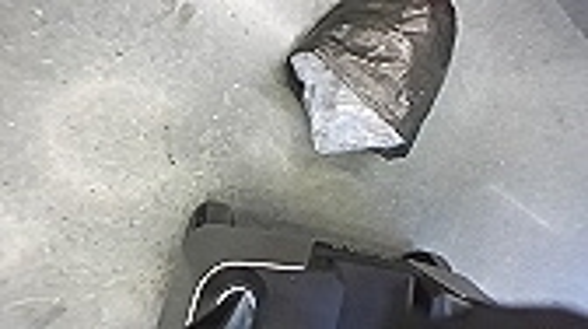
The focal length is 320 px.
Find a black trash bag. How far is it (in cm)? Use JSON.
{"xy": [369, 61], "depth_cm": 58.4}
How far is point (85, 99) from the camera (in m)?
0.594
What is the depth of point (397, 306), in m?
0.603
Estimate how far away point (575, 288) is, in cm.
124.6
